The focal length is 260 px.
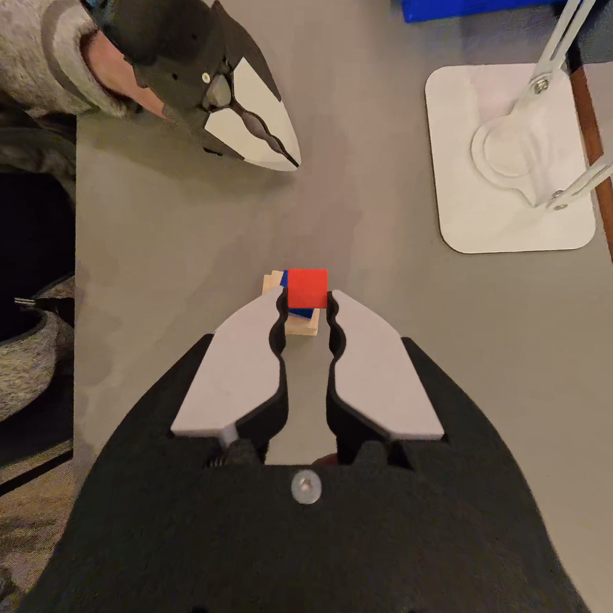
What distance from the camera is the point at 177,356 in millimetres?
269

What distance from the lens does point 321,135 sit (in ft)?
0.98

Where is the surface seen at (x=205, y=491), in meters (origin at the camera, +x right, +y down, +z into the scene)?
(-0.019, 0.036, 0.049)

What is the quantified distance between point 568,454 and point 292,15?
0.58 metres

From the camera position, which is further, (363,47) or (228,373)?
(363,47)

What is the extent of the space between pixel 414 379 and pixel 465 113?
36.0 centimetres

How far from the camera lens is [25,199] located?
0.933ft

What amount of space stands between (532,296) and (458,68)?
279 mm

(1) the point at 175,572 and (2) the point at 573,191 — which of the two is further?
(2) the point at 573,191

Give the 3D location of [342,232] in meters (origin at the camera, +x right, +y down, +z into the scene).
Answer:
(0.039, -0.081, 0.284)

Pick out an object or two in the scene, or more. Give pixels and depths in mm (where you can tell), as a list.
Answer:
- grey knitted sleeve [30,49]: 232 mm
- blue plastic bin [471,10]: 310 mm
- blue cube [301,313]
- grey desk [166,232]: 284 mm
- red cube [307,288]: 130 mm

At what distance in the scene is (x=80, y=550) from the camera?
0.04 m

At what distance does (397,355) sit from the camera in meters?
0.09

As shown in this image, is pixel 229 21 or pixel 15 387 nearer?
pixel 229 21

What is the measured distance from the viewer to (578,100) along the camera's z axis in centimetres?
30.3

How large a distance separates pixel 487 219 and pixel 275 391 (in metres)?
0.32

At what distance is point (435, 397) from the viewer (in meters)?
0.07

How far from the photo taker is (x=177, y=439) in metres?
0.06
